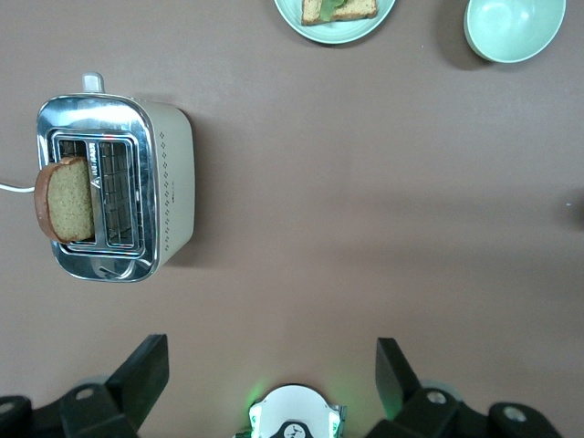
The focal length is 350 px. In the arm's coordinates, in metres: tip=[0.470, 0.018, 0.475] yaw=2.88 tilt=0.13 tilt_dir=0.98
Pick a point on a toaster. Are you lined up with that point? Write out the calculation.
Toaster: at (134, 141)
Going straight down, the gripper lands at: (299, 202)
Gap right in the image ≈ -0.200 m
Gap up in the image ≈ 0.108 m
Image right, in the arm's axes = (cos(yaw), sin(yaw)) = (cos(2.88), sin(2.88)) = (-0.966, 0.259)
Image up, in the arm's axes = (-sin(yaw), cos(yaw)) = (-0.259, -0.966)
Move = gap right · image right + gap up · image up = -0.200 · (-0.966, 0.259) + 0.108 · (-0.259, -0.966) = (0.165, -0.156) m
Target = tip + move = (0.470, 0.018) + (0.165, -0.156) = (0.635, -0.138) m
Length of the move = √(0.165² + (-0.156)²) = 0.227 m
Lined up (within 0.02 m)? 0.227 ≥ 0.02, so no
